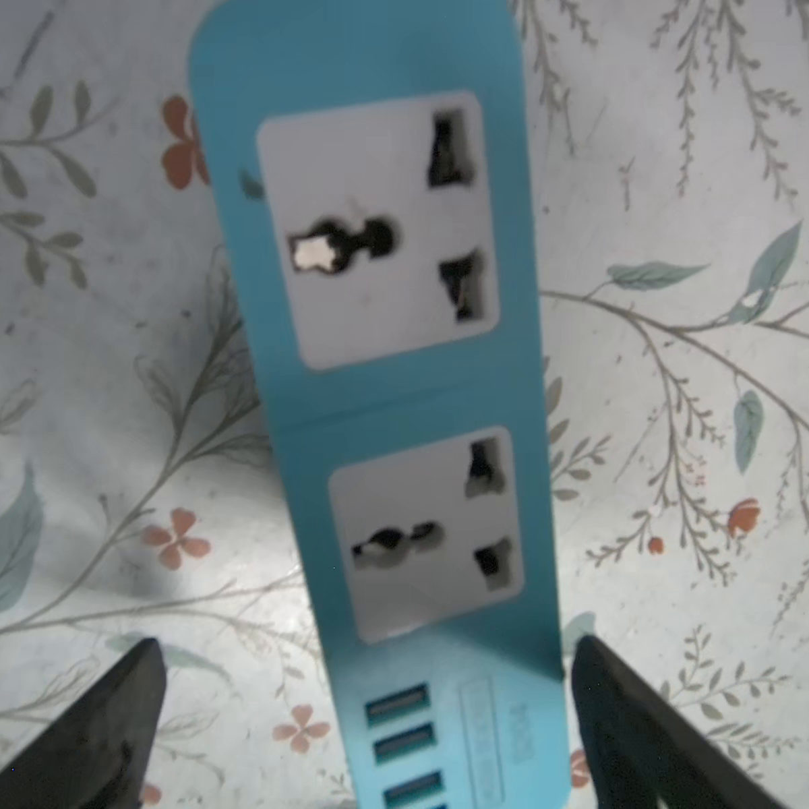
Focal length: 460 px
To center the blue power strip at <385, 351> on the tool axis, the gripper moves 0.4 centimetres to the right and 6.2 centimetres up.
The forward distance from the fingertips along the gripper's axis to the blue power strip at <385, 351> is 0.8 centimetres.
